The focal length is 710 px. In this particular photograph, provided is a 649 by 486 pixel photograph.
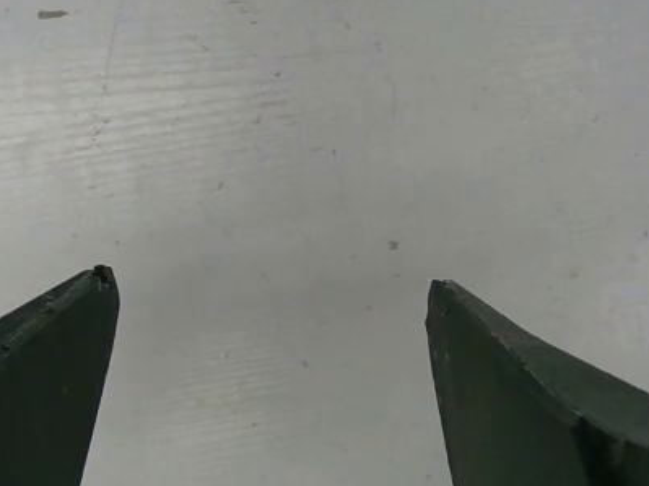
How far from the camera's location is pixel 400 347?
1.120 ft

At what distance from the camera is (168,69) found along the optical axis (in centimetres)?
30.9

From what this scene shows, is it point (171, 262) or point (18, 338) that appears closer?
point (18, 338)

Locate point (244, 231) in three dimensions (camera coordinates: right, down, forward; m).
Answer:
(-0.037, -0.006, 0.322)

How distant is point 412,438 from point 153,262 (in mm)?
150

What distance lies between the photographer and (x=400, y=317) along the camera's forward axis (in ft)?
1.116

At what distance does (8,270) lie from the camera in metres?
0.303

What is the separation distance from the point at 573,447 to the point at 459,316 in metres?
0.051

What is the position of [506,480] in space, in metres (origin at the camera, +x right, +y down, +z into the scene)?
(0.024, 0.032, 0.097)

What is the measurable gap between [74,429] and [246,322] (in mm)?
200

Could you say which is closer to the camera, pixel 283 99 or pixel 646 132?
pixel 283 99

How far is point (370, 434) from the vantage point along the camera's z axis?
342 millimetres

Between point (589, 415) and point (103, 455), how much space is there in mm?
282

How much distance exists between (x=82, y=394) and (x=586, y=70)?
0.301m

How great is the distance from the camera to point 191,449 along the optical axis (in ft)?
1.069

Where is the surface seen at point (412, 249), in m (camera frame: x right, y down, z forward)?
(0.041, 0.003, 0.338)

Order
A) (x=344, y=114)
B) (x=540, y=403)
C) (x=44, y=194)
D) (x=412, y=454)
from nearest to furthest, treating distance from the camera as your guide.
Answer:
(x=540, y=403) → (x=44, y=194) → (x=344, y=114) → (x=412, y=454)

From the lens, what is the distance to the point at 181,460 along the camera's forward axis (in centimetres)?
32.5

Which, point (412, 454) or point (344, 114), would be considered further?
point (412, 454)

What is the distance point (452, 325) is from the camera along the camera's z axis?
4.99 inches

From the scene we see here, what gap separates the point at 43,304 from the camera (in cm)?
12.0

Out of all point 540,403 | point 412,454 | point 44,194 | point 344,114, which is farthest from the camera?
point 412,454

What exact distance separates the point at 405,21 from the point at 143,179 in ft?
0.466
